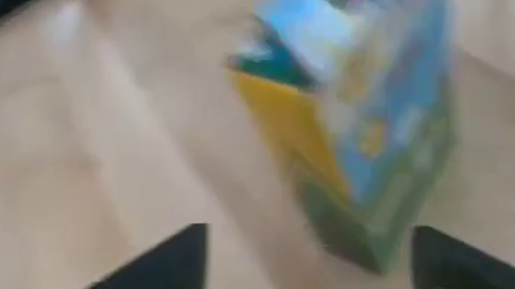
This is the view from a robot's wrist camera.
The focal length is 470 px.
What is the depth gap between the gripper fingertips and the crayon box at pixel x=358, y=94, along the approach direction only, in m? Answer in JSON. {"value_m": 0.025}
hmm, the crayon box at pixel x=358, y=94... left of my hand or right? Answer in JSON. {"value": "right"}
